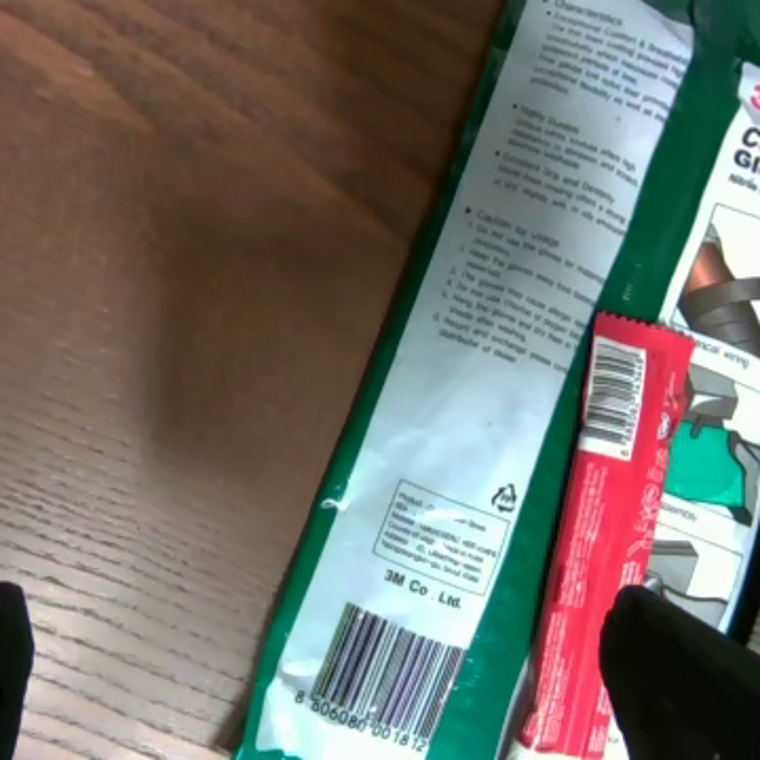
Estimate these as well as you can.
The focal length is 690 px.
Prompt: The black printed barcode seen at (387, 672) doesn't move. Which direction in the frame, up or down, does the white barcode label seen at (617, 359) have to travel to reach it?
Response: Down.

Prompt: Which direction in the image should the white barcode label move to be in line with the gripper? Say right or left.
Response: Left.

Prompt: Which sideways move, left or right, gets the gripper away from the black printed barcode?
Response: Left.

Prompt: Does a forward translation of 0.1 m carry the gripper's fingertips past the point level with the black printed barcode? Return a boolean.
Response: True

